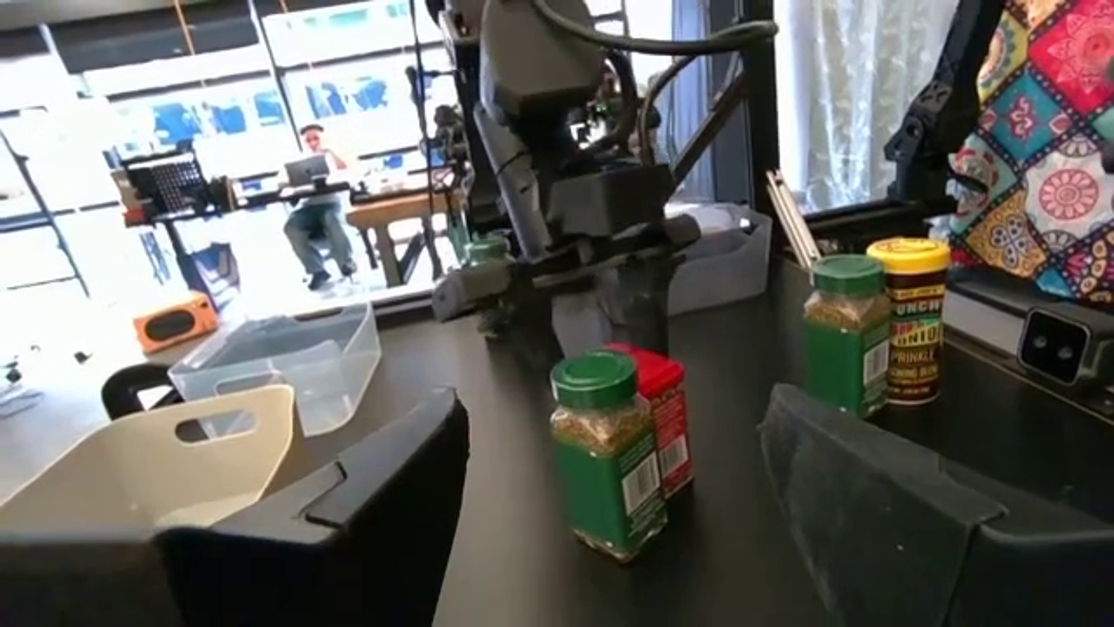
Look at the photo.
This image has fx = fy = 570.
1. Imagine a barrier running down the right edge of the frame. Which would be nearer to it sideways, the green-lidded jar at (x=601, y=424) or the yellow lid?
The yellow lid.
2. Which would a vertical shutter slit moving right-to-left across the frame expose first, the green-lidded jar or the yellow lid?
The yellow lid.
